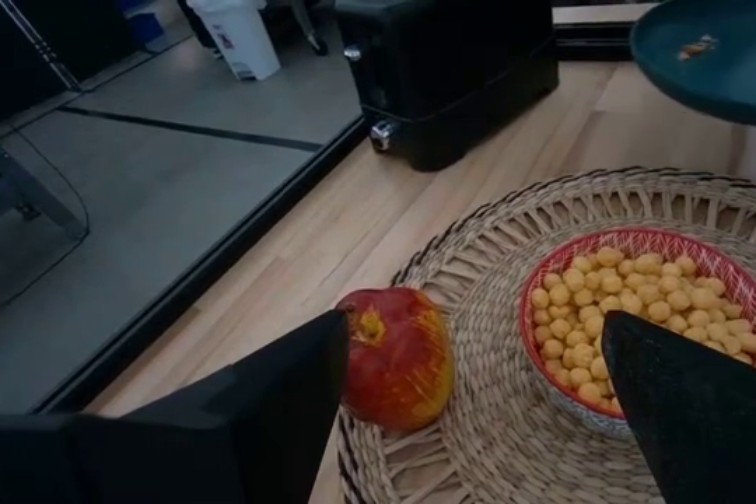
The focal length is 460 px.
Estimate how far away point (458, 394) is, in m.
0.29
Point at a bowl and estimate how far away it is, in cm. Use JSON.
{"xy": [637, 240], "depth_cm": 26.9}
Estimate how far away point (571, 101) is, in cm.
51.7
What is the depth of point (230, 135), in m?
2.75
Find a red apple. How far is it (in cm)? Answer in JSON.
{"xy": [398, 392], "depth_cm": 22.1}
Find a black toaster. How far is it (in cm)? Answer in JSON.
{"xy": [454, 63], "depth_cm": 43.3}
